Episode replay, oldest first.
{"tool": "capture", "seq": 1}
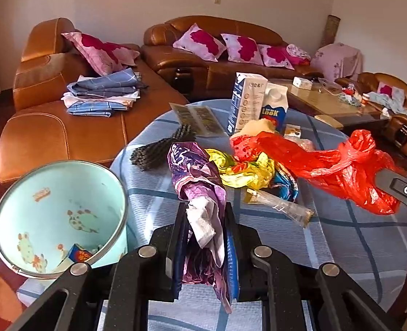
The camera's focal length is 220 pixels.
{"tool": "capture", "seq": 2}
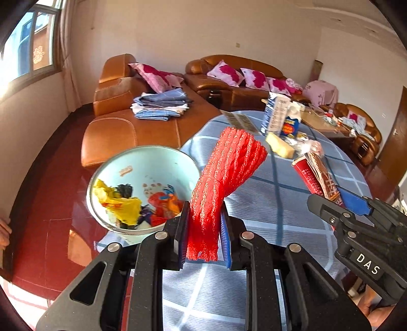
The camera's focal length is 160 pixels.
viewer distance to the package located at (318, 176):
0.122 meters
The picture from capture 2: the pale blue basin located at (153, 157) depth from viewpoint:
0.360 meters
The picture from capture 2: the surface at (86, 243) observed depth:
0.629 meters
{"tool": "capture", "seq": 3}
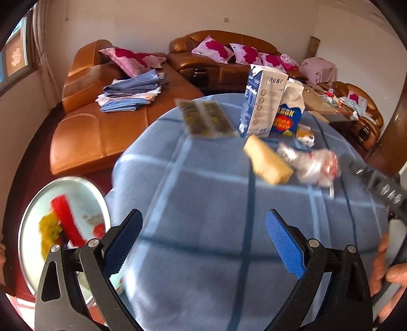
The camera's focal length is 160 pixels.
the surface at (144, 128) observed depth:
0.696 meters
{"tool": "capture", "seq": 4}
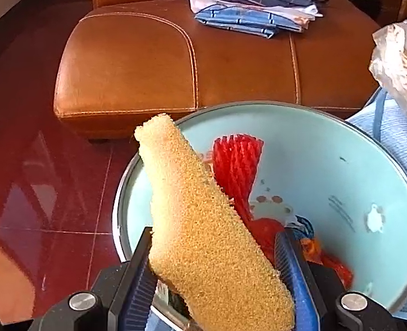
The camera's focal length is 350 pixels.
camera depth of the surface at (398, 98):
0.108 meters
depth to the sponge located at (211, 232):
0.099 meters
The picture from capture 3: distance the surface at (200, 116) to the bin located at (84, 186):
0.236 meters
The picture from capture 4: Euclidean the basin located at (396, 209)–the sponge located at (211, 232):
0.207 meters
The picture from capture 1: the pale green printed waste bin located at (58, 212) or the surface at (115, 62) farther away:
the surface at (115, 62)
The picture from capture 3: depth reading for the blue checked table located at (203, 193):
0.188 meters
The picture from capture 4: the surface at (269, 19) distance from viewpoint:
0.843 meters
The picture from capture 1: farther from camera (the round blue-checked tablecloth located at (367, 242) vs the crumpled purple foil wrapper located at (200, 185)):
the round blue-checked tablecloth
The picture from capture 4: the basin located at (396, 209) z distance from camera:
0.242 meters
